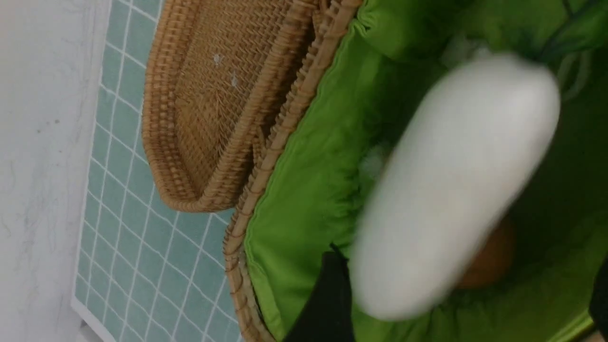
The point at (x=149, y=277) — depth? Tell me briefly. The depth of the point at (x=149, y=277) is 50.0 cm.
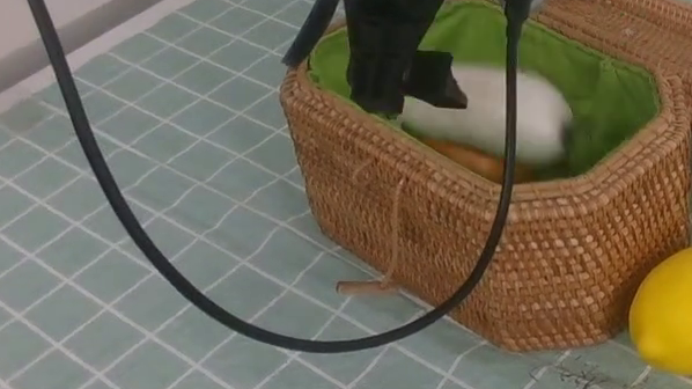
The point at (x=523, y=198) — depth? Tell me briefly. The depth of the point at (x=523, y=198) is 55.1 cm.
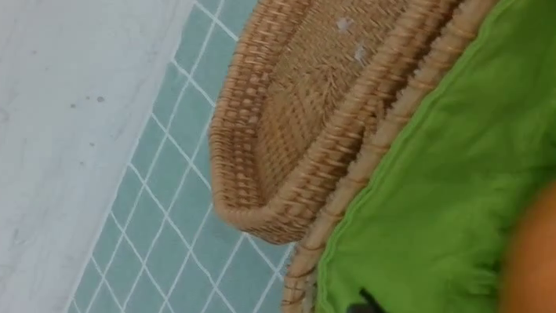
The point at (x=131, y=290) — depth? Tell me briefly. The depth of the point at (x=131, y=290) is 55.0 cm.
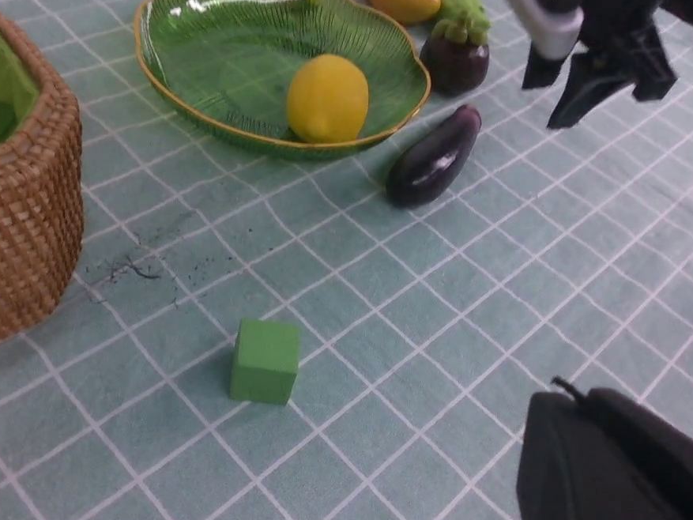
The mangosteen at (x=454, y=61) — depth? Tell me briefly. The depth of the mangosteen at (x=454, y=61) is 65.9 cm.
